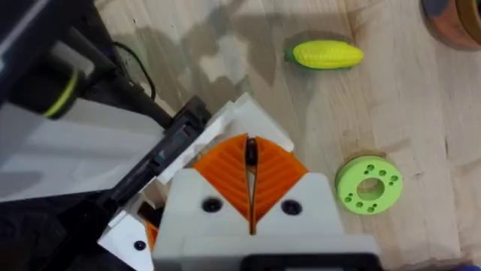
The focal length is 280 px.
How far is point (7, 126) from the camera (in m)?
0.097
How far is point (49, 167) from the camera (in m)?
0.126
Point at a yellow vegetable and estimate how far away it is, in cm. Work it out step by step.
Pixel: (323, 55)
Edge pixels: (285, 54), (363, 54)
Size in the image = 363 − 285 = 78 px
True size ≈ 9.1 cm
Depth = focal length × true size / size in the image = 280 × 9.1 / 78 = 32.7 cm
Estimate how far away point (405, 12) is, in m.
0.320
